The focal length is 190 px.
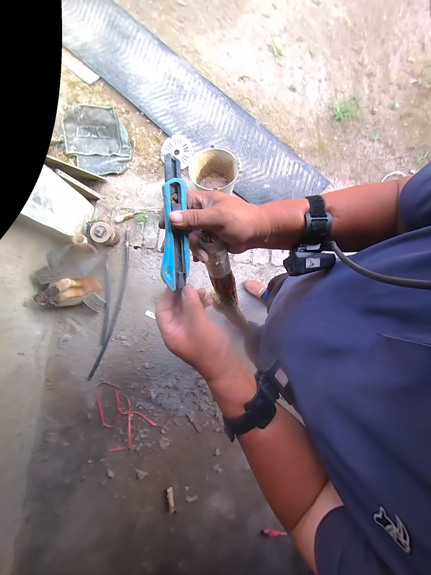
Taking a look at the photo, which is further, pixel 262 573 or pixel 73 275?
pixel 262 573

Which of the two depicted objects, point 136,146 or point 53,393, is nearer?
point 53,393

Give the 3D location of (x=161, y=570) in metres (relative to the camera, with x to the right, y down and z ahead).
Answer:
(-0.313, 1.630, 1.101)

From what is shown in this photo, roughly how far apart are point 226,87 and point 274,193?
0.89 m

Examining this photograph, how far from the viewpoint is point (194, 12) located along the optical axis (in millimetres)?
1424

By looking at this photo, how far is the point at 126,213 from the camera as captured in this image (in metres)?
1.25

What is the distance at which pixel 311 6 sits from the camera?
141.0 cm

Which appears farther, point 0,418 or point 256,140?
point 256,140

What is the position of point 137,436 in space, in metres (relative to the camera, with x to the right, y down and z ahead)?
(-0.474, 0.904, 1.162)

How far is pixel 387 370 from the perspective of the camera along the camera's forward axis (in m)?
0.15

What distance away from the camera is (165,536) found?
111.5 cm

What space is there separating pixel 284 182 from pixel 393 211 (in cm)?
129.4

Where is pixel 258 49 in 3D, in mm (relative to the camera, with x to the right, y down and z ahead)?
(331, -1830, 1467)

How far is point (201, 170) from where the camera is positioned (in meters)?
1.25

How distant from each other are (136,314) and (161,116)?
4.671 feet

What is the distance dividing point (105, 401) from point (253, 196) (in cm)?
165.1

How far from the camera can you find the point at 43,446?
114.4 centimetres

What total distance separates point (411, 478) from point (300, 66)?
88.72 inches

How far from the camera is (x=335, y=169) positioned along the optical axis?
4.445 feet

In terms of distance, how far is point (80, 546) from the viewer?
1080 mm

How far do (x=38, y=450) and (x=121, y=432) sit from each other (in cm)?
48.9
